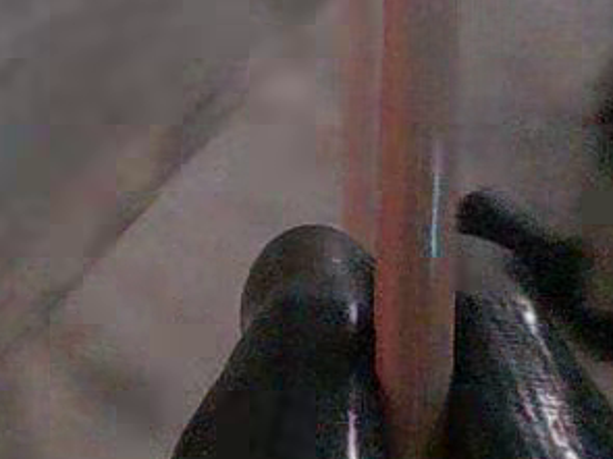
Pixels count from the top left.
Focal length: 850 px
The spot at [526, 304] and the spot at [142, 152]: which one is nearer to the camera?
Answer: spot at [526, 304]
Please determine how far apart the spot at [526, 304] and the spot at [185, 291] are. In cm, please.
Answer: 62.7
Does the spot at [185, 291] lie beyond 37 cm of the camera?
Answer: yes
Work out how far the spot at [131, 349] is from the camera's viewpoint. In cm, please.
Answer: 67.2
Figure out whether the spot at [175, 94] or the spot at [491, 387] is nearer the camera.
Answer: spot at [491, 387]
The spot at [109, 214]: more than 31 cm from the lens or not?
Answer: yes
